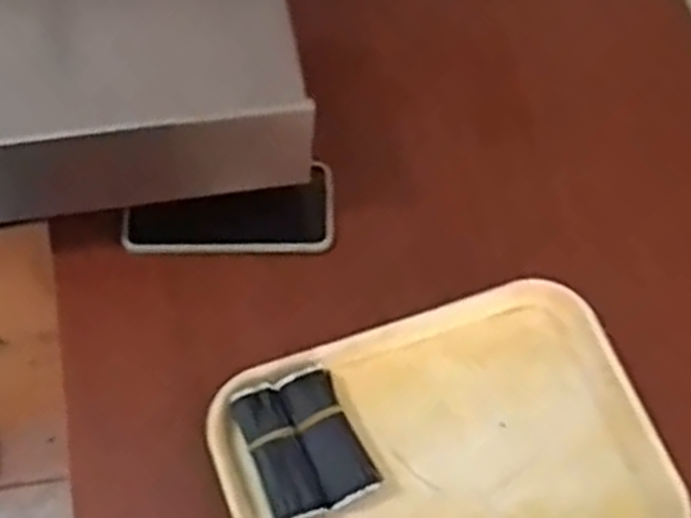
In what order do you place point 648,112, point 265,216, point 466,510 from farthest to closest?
point 648,112
point 265,216
point 466,510

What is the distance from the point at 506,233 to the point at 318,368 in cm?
24.5

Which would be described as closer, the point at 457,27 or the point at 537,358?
the point at 537,358

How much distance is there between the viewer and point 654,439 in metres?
0.68

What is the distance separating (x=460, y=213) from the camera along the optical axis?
2.729ft

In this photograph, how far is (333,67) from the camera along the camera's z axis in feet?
2.75

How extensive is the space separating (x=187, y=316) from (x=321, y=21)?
29.5 centimetres

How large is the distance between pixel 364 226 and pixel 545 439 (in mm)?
238

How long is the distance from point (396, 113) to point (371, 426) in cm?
30.2

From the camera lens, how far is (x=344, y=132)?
0.83 metres

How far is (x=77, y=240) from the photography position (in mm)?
719

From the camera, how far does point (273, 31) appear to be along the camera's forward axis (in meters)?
0.70

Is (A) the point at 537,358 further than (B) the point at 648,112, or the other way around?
(B) the point at 648,112

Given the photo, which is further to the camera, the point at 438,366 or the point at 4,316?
the point at 4,316

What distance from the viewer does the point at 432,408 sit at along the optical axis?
2.277 ft

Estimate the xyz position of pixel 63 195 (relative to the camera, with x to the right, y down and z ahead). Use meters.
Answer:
(-0.204, -0.046, 0.670)

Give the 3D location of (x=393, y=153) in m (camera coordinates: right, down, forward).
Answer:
(0.042, -0.093, 0.837)

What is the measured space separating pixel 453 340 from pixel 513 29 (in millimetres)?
318

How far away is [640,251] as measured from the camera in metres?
0.82

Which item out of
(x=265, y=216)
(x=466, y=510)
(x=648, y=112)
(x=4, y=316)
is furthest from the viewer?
(x=4, y=316)

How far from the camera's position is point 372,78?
0.84 metres

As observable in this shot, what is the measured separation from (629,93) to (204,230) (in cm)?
40.2

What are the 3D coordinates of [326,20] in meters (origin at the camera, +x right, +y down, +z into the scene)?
(-0.017, -0.213, 0.845)
